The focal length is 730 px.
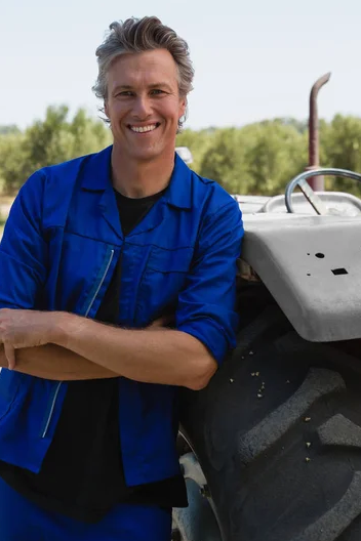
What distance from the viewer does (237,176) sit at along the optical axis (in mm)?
21548

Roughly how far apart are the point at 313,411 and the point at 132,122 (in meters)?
0.76

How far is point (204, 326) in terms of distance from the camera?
1470mm

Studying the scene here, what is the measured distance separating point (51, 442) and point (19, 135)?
22839 mm

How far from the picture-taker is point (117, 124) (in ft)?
5.48

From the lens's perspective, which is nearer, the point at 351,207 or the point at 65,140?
the point at 351,207

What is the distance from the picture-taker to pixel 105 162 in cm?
174

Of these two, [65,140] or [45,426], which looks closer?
[45,426]

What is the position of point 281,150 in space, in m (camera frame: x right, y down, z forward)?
(2.99, -3.57, 21.55)

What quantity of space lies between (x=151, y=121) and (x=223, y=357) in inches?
21.9

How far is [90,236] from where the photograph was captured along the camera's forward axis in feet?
5.31

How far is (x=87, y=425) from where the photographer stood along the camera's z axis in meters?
1.61

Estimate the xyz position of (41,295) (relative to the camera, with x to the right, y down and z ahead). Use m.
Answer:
(-0.32, 0.06, 1.66)

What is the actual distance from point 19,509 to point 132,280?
1.96 ft

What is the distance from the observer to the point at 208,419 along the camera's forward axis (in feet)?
4.85

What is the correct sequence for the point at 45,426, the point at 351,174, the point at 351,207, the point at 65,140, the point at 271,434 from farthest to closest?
the point at 65,140
the point at 351,207
the point at 351,174
the point at 45,426
the point at 271,434

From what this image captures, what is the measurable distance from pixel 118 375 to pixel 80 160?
566mm

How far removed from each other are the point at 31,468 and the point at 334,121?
20.0 metres

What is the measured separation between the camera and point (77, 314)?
159 centimetres

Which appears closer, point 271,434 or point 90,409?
point 271,434

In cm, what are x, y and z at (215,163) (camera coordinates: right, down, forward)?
(105, -317, 2148)

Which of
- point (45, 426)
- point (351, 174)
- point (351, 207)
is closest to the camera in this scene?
point (45, 426)

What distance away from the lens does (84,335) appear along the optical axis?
1433mm
